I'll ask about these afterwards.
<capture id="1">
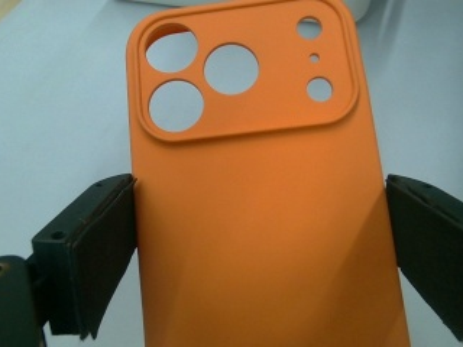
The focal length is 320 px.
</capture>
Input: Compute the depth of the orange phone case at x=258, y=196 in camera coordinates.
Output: Around 85mm.
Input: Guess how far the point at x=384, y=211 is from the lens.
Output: Around 84mm.
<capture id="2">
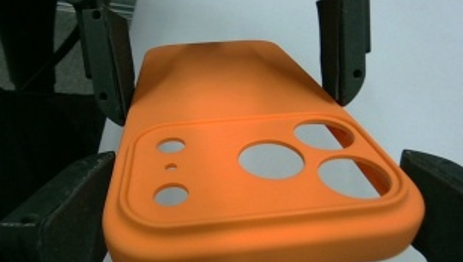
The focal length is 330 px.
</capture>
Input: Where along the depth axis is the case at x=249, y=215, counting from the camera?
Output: Around 68mm.
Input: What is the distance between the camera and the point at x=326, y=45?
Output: Around 127mm.
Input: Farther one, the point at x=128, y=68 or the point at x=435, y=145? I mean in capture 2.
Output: The point at x=435, y=145.
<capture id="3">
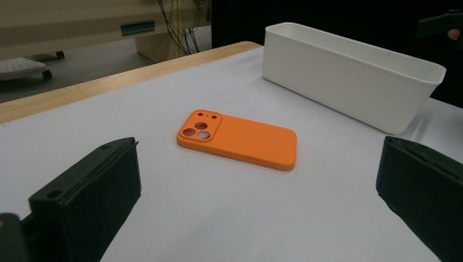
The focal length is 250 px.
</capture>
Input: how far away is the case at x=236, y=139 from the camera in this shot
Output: Around 314mm.
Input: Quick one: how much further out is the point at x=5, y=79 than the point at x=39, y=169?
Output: Around 1128mm.
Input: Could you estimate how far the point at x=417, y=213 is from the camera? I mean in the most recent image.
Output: Around 71mm.
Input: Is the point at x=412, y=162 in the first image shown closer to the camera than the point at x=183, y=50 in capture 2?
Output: Nope.
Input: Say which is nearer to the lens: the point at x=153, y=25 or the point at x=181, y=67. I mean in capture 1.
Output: The point at x=153, y=25.
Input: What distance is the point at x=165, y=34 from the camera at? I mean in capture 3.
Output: Around 1695mm.
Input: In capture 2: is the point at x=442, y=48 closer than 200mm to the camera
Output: Nope.
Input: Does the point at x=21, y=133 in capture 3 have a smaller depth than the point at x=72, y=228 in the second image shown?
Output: Nope.
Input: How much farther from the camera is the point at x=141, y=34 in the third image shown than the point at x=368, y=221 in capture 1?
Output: 1372mm.
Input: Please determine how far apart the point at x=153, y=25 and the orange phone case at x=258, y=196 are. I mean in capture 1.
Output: Around 59mm.
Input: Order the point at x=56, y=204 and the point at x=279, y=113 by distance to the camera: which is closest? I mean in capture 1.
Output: The point at x=279, y=113.
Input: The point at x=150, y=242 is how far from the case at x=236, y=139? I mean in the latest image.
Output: Around 154mm.
